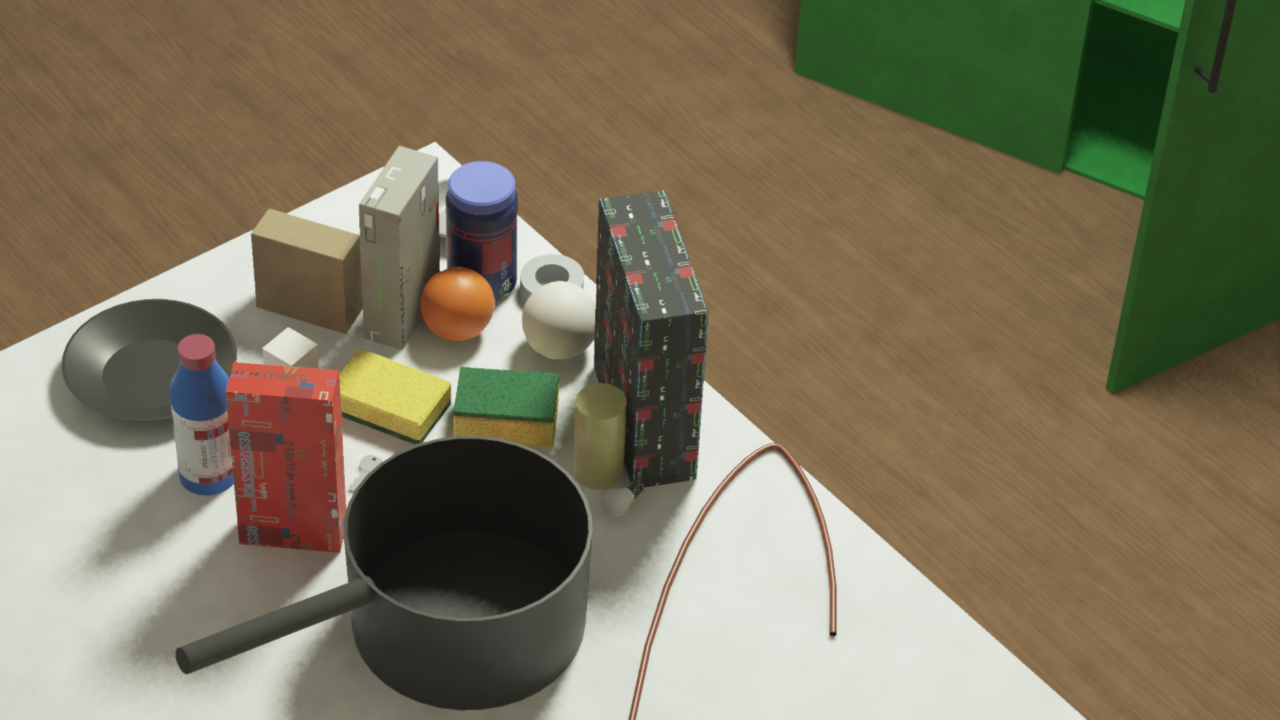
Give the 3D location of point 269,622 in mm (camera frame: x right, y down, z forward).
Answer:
(-285, 202, 2294)

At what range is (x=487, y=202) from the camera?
2.655 metres

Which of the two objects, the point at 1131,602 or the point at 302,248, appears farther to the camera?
the point at 1131,602

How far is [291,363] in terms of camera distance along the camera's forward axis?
8.631ft

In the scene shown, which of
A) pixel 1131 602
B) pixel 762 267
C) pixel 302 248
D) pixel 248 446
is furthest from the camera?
pixel 762 267

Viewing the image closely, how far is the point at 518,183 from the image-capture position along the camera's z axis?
4152mm

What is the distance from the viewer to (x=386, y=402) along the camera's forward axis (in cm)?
261.0

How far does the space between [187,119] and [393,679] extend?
6.442 ft

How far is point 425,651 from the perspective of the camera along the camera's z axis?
2359 mm

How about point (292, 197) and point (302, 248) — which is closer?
point (302, 248)

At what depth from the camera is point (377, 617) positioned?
2365mm

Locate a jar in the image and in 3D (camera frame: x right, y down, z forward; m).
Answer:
(483,224), at (-0.140, -0.121, 2.667)

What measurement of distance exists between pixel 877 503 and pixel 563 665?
136.6 centimetres

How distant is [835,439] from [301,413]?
1.514 meters

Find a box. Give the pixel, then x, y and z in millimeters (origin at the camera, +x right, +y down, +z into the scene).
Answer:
[651, 335], at (9, -20, 2455)

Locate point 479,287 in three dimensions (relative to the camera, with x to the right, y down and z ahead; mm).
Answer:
(-144, -65, 2672)

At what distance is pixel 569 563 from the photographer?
8.187 ft

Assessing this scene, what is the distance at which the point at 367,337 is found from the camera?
2.701 meters

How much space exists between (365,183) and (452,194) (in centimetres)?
21.5
